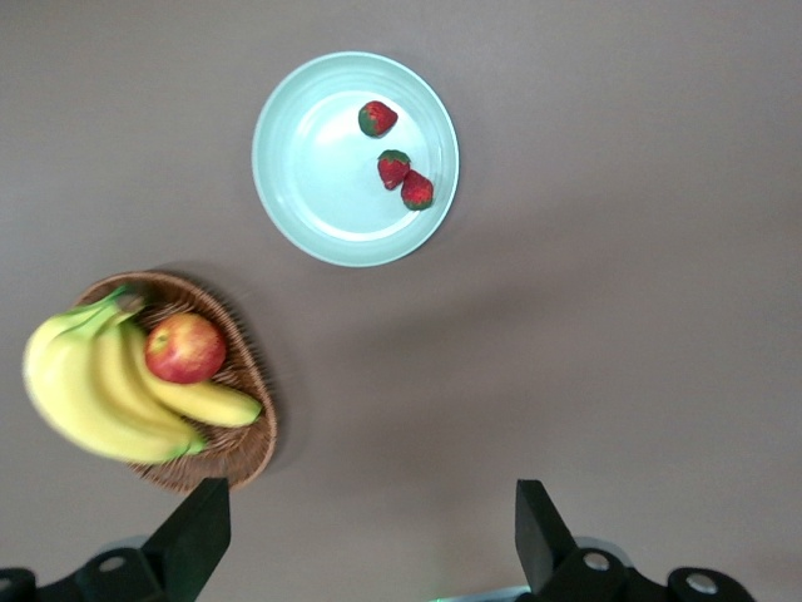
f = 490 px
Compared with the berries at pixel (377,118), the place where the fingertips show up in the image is lower.
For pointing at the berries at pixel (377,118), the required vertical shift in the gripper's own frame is up.
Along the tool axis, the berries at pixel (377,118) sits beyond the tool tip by 30.1 cm.
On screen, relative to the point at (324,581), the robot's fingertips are higher.
